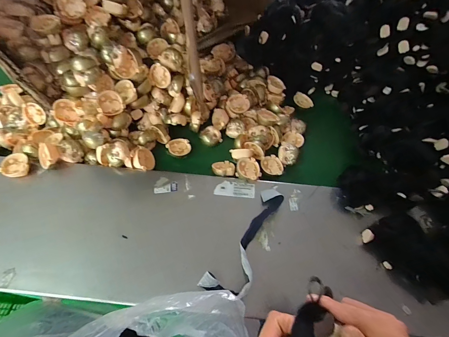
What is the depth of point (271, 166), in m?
0.527
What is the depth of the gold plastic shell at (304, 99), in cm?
64.2
